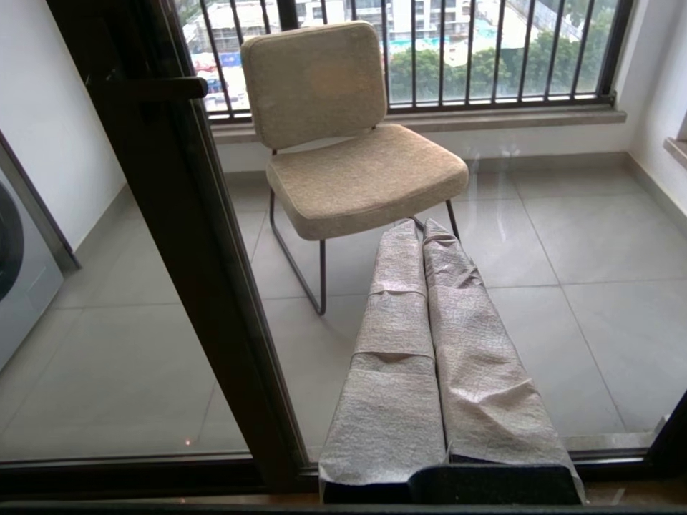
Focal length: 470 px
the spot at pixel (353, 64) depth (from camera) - 176 centimetres
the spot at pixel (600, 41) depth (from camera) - 201 centimetres
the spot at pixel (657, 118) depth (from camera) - 193 centimetres
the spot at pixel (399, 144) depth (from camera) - 175 centimetres
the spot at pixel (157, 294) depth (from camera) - 183 centimetres
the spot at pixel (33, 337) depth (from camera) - 172 centimetres
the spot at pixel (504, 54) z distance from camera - 204 centimetres
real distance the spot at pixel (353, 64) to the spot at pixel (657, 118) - 134 centimetres
